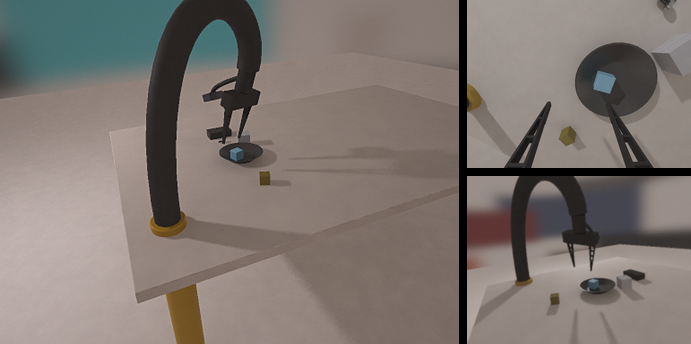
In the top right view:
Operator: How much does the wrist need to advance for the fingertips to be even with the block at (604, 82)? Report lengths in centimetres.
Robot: 4.9 centimetres
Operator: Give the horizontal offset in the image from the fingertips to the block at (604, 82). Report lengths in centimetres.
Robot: right: 4.8 centimetres
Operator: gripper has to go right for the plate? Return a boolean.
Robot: true
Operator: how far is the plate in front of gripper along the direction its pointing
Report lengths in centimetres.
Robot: 7.5 centimetres
